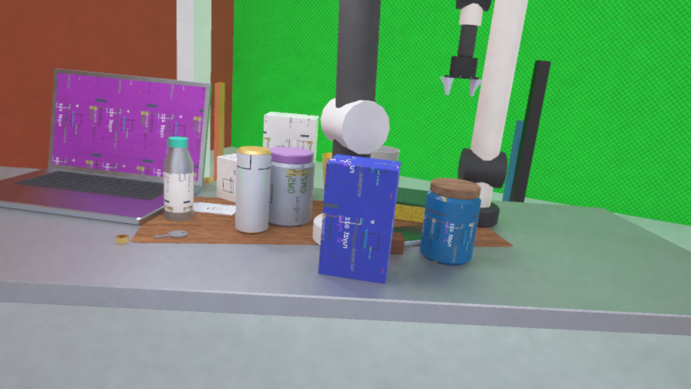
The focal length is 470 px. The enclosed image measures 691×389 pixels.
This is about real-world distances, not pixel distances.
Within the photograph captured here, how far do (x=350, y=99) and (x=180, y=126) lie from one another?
44.4 cm

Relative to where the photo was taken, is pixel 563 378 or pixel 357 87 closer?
pixel 357 87

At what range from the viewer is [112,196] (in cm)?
82.8

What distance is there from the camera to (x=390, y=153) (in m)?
0.960

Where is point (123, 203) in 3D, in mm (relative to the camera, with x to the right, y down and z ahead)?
(-380, 15, 797)

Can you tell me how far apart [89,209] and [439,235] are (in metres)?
0.557

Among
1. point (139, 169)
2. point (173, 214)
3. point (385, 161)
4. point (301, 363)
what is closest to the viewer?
point (385, 161)

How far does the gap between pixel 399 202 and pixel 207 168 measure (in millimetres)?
1838

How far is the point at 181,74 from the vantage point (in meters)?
2.080

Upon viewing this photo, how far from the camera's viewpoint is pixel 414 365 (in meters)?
1.546

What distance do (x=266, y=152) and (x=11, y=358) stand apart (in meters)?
1.258

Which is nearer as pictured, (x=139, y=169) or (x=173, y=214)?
(x=173, y=214)

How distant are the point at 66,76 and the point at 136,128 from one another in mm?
186

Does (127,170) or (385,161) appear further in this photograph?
(127,170)

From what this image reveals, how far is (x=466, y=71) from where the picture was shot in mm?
1174

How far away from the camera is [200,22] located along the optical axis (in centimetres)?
214.8

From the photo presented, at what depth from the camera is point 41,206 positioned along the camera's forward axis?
2.460 ft

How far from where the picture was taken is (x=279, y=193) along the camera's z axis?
0.763 meters

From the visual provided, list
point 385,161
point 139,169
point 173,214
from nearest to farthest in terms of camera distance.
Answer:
point 385,161 < point 173,214 < point 139,169

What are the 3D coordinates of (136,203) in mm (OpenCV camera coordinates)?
(-360, 15, 803)

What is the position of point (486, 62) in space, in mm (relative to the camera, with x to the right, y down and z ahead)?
(250, -235, 825)

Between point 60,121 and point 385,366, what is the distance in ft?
3.811

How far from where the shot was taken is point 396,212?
2.860 ft
